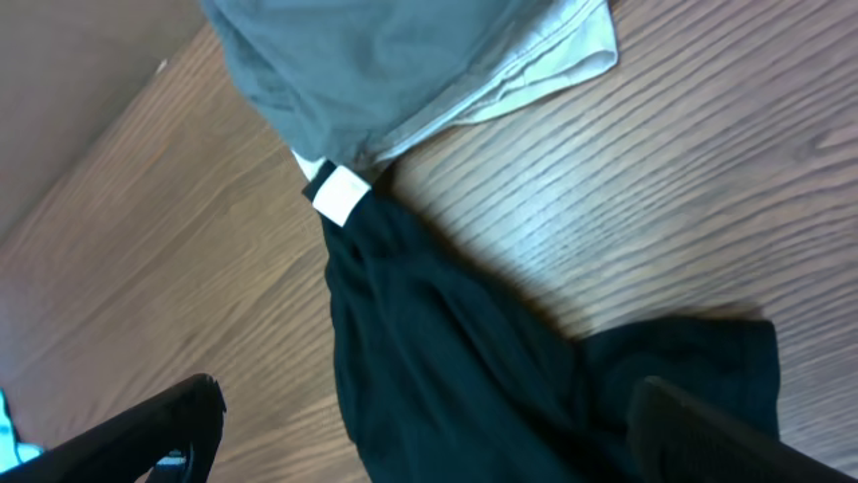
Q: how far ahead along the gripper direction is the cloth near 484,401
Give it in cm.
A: 14.8cm.
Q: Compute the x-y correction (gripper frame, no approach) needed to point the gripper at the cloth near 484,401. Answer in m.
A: Right by 0.039m, then down by 0.149m.
